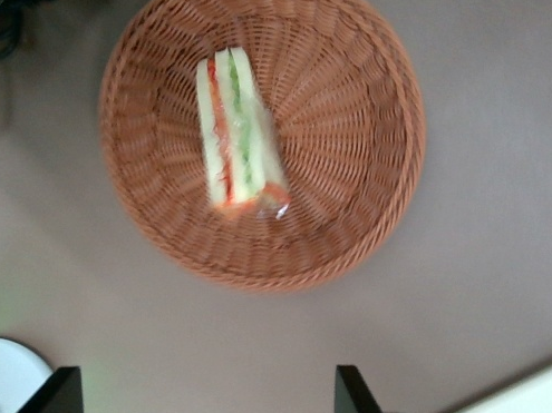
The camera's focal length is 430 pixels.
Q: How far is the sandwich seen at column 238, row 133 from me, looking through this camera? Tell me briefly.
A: Approximately 34.7 cm.
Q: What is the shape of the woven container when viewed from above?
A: The woven container is round.
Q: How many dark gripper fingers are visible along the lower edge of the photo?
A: Two dark gripper fingers are visible.
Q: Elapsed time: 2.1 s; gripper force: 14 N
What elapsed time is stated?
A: The stated elapsed time is 2.1 s.
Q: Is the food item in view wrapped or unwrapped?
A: Wrapped in clear plastic
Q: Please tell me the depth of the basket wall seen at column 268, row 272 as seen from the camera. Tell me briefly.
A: Its depth is about 44.1 cm.
